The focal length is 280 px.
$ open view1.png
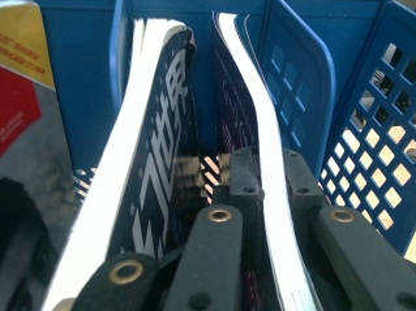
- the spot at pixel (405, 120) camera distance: 17 cm
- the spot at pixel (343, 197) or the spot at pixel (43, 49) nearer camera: the spot at pixel (43, 49)
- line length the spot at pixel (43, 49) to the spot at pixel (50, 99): 3 cm
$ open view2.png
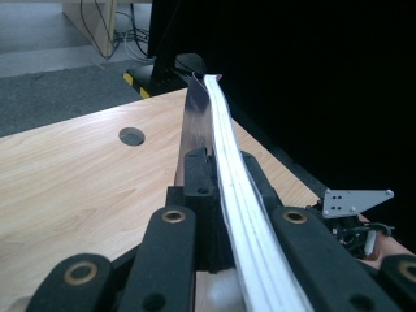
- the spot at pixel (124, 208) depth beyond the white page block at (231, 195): 35 cm
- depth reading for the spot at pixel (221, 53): 163 cm
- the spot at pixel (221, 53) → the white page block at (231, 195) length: 166 cm
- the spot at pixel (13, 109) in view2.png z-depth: 120 cm
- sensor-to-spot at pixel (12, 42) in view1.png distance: 14 cm
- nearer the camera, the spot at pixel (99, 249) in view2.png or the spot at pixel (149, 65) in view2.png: the spot at pixel (99, 249) in view2.png
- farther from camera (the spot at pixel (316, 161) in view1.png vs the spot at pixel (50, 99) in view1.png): the spot at pixel (50, 99) in view1.png
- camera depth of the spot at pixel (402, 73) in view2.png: 96 cm
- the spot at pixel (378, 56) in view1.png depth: 18 cm
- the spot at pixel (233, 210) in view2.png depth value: 7 cm
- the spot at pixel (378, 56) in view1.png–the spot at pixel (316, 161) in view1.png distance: 12 cm
